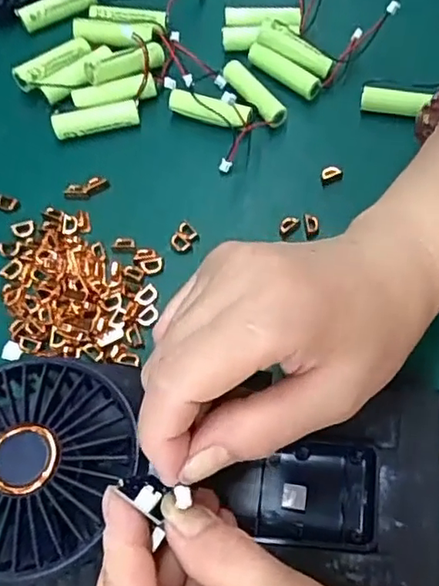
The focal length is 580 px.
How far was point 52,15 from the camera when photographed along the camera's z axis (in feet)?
1.371

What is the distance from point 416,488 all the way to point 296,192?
192 mm

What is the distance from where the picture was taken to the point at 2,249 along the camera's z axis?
0.344 m

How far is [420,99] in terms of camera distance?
0.359 m

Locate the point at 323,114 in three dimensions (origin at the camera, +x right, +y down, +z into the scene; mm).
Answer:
(69, -113, 374)

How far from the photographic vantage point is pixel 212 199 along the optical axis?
35.1 centimetres

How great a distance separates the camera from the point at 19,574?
21.9 centimetres

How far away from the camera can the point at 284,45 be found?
14.97 inches

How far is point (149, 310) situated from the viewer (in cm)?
31.8

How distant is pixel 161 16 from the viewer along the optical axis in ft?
1.333

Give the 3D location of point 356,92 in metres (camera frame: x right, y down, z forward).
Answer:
(0.090, -0.128, 0.375)

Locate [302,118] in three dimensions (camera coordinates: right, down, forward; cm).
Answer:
(5.5, -10.9, 37.2)

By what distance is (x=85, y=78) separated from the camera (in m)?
0.383

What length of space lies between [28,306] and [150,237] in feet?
0.245

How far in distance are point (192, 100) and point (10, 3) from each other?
15.8 centimetres
